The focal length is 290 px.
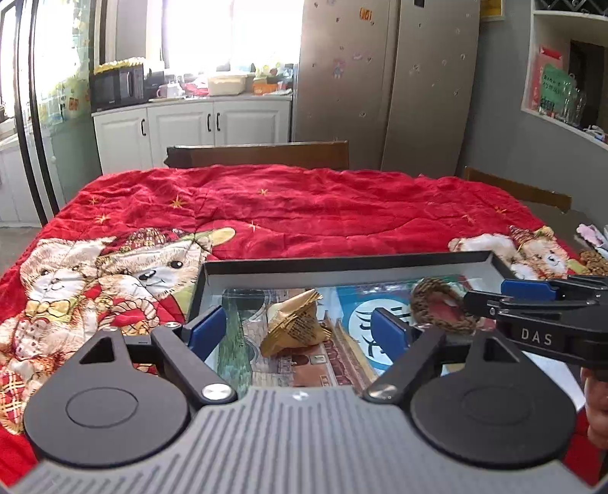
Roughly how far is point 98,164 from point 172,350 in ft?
7.441

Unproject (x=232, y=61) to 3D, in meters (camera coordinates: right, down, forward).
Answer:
(-0.499, -1.293, 1.637)

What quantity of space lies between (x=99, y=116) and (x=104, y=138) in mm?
163

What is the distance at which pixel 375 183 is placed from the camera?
0.491 m

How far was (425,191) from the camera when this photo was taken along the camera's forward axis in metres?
0.496

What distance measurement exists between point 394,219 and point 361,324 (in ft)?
0.711

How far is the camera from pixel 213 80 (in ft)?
4.850

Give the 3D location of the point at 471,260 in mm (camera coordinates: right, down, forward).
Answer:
(192, 16, 287)

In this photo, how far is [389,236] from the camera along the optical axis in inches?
14.14

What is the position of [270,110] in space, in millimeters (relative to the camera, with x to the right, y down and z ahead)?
(-191, -794, 1511)

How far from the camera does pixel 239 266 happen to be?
245mm

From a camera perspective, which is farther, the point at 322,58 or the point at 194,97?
the point at 194,97

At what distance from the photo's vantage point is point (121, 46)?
1.404 metres

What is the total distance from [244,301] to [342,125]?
47.22 inches

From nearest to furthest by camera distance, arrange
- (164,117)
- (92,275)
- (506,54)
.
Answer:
1. (92,275)
2. (506,54)
3. (164,117)

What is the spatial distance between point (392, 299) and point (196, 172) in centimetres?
39.4

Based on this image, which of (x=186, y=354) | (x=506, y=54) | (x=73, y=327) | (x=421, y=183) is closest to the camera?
(x=186, y=354)

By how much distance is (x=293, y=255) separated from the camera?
318 mm

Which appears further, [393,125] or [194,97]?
[194,97]

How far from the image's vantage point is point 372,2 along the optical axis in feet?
2.939

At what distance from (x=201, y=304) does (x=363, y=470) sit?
0.206m

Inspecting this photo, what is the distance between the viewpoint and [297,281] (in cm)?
26.0

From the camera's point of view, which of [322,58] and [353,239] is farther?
[322,58]
